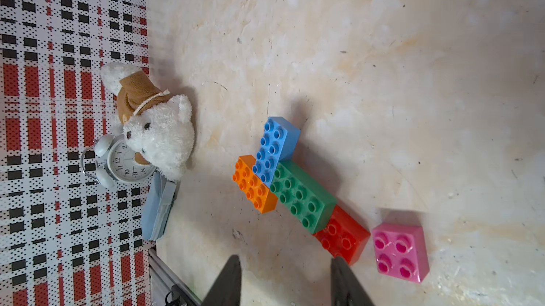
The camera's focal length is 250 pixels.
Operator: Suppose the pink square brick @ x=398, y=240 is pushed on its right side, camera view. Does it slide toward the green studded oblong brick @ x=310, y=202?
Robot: yes
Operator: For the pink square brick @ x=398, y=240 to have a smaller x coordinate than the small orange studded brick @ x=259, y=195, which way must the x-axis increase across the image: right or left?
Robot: left
